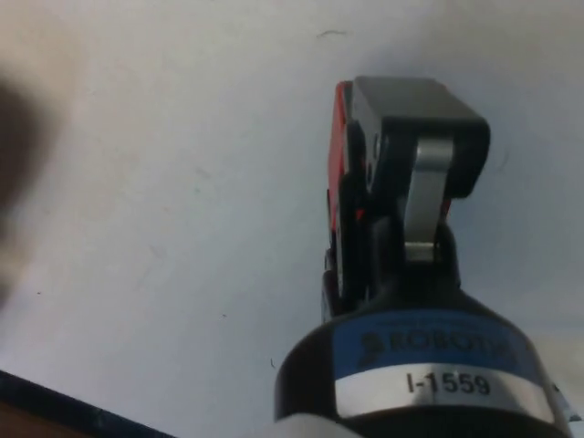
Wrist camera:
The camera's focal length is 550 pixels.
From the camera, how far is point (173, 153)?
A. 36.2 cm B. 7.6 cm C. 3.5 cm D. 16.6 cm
A.
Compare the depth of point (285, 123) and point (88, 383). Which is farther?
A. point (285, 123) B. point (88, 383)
B.
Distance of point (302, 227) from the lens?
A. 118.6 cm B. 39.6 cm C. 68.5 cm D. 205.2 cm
B.
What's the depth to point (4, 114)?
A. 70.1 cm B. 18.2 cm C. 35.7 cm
C.
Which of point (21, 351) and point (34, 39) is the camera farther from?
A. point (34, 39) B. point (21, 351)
B.
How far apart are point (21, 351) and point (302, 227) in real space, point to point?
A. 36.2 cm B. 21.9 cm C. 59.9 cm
A.
